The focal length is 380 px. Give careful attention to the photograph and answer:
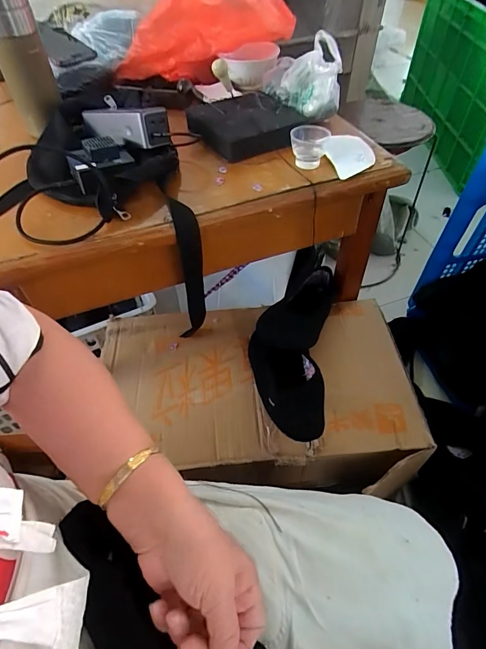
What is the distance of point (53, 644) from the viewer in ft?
0.67

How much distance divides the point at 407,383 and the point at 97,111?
0.64 meters

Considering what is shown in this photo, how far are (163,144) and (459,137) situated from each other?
4.767ft

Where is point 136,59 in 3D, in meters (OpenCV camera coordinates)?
(-0.192, -0.478, 0.686)

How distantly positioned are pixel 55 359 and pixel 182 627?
22.1cm

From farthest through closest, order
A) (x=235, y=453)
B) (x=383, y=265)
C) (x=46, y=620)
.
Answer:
(x=383, y=265) > (x=235, y=453) > (x=46, y=620)

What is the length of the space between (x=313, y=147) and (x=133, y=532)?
52.1cm

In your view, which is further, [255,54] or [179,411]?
[255,54]

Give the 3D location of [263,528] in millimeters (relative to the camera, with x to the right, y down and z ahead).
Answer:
(20, 200, 367)

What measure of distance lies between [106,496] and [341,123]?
2.287 ft

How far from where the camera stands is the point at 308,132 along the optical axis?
555 mm

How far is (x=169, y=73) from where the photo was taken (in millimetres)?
692

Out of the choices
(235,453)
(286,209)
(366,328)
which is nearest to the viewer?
(286,209)

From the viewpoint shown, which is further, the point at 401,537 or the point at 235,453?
the point at 235,453

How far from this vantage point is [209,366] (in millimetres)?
660

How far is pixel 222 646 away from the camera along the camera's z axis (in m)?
0.26

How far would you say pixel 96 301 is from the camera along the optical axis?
0.53m

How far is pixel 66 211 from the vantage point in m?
0.49

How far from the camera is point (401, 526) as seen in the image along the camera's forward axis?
374 mm

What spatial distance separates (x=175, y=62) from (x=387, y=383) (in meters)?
0.69

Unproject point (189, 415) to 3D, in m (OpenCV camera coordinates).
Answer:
(-0.086, 0.148, 0.616)

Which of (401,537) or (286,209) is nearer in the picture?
(401,537)

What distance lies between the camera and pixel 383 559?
0.35 meters
